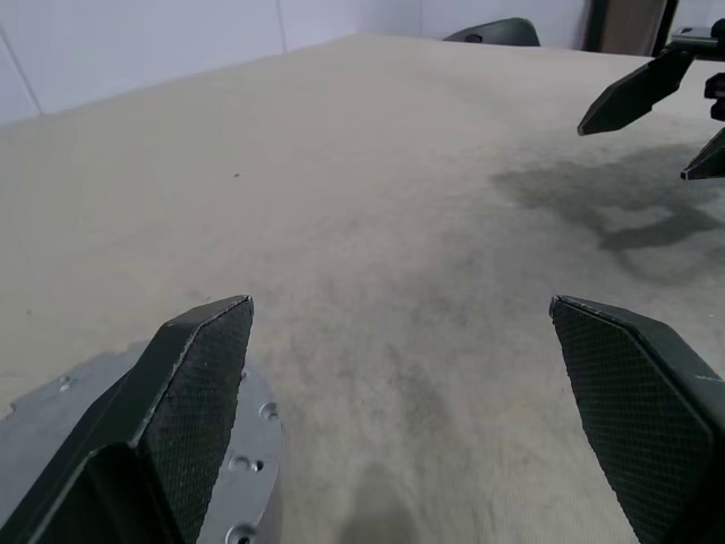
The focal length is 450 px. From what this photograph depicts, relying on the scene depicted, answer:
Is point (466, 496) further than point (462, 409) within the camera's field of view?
No

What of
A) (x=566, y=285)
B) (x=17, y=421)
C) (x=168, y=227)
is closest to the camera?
(x=17, y=421)

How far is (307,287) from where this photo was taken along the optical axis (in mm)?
243

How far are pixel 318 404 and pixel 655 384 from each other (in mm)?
137

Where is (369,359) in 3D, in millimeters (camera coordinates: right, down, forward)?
(1, 39, 200)

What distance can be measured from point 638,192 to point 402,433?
9.74 inches

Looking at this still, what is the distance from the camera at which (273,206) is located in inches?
12.61

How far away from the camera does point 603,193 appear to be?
304 mm

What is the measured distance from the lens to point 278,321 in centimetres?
22.3

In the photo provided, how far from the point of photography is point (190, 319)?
3.11 inches

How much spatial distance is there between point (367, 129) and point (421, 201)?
0.16 meters

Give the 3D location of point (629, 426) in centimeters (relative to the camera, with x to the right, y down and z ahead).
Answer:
(4.4, 2.6, 7.4)

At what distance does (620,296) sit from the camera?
0.715ft

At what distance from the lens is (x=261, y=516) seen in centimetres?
12.1

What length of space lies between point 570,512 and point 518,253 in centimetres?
14.3

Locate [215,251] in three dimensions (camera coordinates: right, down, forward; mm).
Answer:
(-95, -14, 279)

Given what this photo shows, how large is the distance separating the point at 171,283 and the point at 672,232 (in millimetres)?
296

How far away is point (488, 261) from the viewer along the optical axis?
24.7cm

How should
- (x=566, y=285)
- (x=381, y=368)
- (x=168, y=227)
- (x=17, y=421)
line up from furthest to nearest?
1. (x=168, y=227)
2. (x=566, y=285)
3. (x=381, y=368)
4. (x=17, y=421)

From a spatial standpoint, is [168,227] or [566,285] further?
[168,227]

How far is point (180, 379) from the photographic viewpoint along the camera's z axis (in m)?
0.07

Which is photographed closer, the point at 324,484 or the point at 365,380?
the point at 324,484

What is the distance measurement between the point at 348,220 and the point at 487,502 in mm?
194
